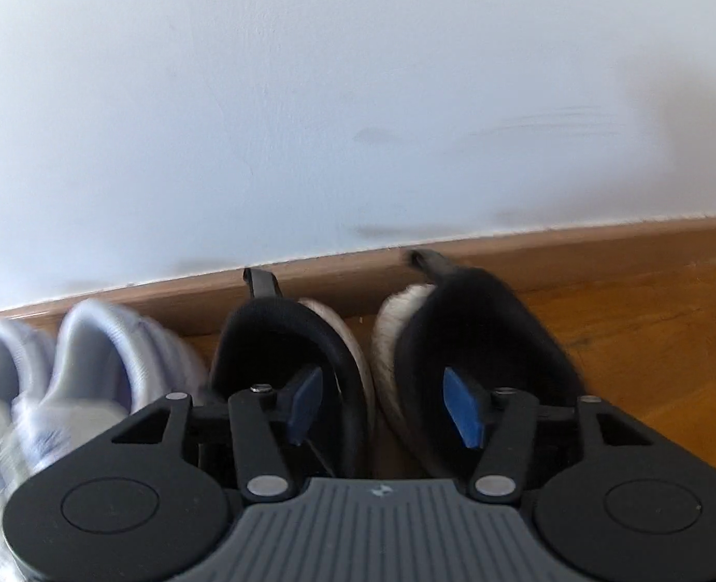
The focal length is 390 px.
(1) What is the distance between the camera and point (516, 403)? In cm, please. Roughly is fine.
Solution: 9 centimeters
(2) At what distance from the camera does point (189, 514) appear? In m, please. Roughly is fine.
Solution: 0.05 meters
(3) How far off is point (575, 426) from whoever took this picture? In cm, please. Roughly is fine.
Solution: 8 centimeters
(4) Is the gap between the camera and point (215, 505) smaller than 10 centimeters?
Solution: yes
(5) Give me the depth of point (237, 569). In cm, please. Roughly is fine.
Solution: 4 centimeters
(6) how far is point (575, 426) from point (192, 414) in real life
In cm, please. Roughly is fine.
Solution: 9 centimeters
